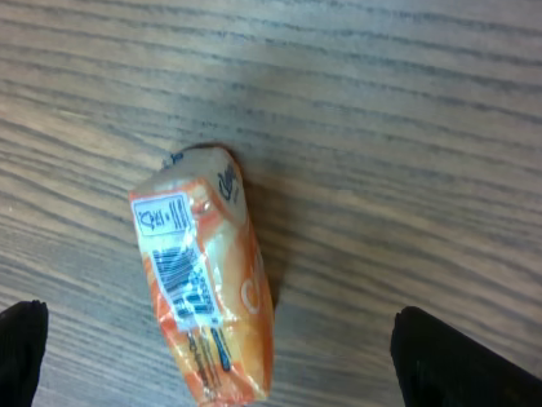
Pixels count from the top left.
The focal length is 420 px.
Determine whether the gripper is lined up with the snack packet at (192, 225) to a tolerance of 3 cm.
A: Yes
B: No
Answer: A: Yes
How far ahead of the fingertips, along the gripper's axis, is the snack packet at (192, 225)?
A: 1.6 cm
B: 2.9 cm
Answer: B: 2.9 cm
